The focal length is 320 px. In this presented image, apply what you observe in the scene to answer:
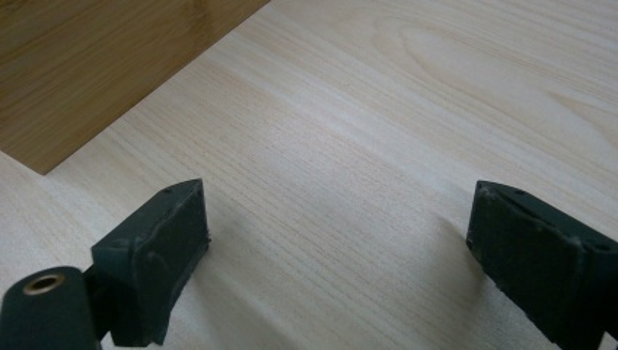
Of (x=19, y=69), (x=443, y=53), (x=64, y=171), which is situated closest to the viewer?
(x=19, y=69)

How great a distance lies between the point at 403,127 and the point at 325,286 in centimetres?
6.7

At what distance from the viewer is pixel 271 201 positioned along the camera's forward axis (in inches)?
4.25

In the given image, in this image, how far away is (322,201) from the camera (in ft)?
0.354

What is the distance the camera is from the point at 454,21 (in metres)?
0.154

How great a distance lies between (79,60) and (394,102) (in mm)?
113

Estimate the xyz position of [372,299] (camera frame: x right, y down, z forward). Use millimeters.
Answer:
(19, 36, 93)

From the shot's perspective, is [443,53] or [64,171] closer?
[64,171]

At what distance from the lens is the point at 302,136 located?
12.1 centimetres

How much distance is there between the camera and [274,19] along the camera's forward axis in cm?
15.4

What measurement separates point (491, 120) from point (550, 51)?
5.5 centimetres

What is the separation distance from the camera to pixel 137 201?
108 millimetres

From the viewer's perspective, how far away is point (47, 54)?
94 millimetres

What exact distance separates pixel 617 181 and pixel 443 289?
76 millimetres

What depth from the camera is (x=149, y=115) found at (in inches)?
4.94

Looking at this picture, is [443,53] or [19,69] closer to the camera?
[19,69]

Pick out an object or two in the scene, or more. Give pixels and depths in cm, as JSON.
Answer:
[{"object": "box wall", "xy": [94, 66], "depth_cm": 10.6}]

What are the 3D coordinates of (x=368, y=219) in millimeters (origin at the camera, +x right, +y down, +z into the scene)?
(20, 15, 105)
